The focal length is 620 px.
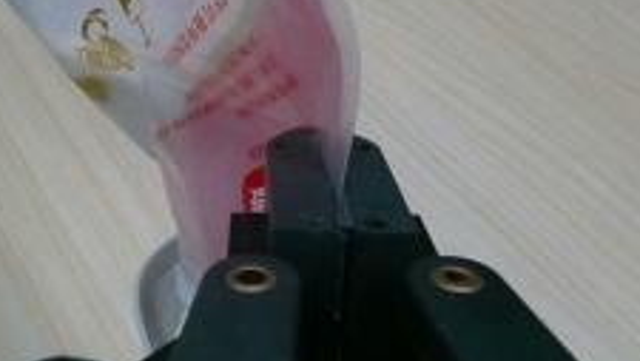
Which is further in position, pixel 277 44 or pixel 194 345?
pixel 277 44

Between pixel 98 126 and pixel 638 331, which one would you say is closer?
pixel 638 331

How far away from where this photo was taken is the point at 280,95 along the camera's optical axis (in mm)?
112

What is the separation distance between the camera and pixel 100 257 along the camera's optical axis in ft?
0.999

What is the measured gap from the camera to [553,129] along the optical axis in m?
0.383

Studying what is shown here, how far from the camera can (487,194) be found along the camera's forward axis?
351 mm

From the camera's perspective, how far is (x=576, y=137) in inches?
15.00

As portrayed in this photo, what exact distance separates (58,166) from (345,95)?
27.7 cm

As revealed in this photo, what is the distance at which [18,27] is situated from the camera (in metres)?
0.384

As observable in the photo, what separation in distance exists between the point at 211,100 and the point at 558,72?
0.337 metres

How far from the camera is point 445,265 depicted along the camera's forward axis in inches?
2.99

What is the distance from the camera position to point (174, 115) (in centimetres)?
14.3

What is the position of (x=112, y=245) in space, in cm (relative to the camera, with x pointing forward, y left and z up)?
(30.8, 10.6, -3.3)

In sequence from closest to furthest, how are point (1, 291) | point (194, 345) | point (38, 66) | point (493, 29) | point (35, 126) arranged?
point (194, 345) → point (1, 291) → point (35, 126) → point (38, 66) → point (493, 29)

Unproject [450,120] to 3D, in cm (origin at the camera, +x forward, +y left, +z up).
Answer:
(37.8, -7.7, 3.6)

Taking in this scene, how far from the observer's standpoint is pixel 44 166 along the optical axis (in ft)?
1.080

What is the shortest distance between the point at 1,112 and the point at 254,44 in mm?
297

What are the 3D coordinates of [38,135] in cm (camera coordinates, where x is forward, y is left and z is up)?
(33.9, 16.1, 2.6)

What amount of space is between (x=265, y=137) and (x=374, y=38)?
11.95 inches

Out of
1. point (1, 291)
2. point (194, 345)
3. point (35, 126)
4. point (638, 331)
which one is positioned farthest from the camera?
point (35, 126)

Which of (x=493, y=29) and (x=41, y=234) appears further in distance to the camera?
(x=493, y=29)

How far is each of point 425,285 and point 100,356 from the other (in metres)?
0.245

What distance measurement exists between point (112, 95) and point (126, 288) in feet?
0.536
